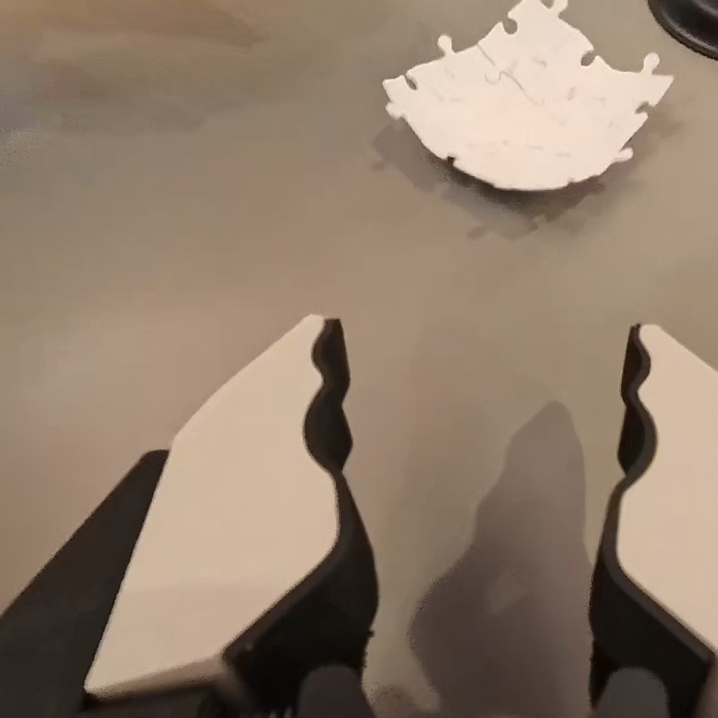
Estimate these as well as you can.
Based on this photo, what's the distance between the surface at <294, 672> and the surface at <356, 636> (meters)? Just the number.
0.012
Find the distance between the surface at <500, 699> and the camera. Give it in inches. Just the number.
5.6
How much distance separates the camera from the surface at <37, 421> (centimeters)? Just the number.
21.2
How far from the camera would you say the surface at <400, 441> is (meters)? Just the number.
0.179
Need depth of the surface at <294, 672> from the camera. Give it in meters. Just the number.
0.069
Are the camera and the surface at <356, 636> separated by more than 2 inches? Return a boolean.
true
